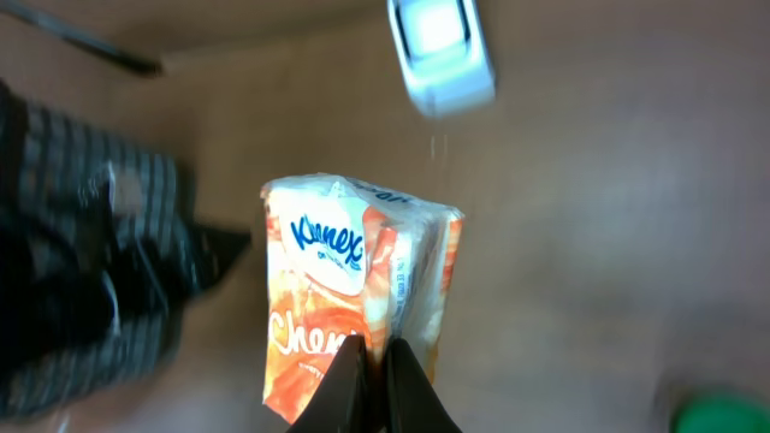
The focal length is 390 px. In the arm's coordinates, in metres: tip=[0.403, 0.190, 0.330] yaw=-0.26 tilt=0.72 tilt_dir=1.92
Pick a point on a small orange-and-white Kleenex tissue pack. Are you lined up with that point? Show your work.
Small orange-and-white Kleenex tissue pack: at (359, 289)
Where the gripper would land, going straight down: (533, 293)
Gap right in the picture: about -0.001 m
Gap up in the picture: about 0.016 m
Picture right, in the arm's axes = (cos(yaw), sin(yaw)) = (cos(-0.26), sin(-0.26)) = (0.966, -0.257)
Picture up, in the arm's axes = (-sin(yaw), cos(yaw)) = (0.257, 0.966)
Move = gap right * picture right + gap up * picture up = -0.001 * (0.966, -0.257) + 0.016 * (0.257, 0.966) = (0.003, 0.016) m
Target = tip + move = (0.403, 0.190) + (0.003, 0.016) = (0.406, 0.206) m
Distance to move = sqrt(0.003^2 + 0.016^2) = 0.016 m
Lined up (within 0.02 m)? 0.016 < 0.02, so yes
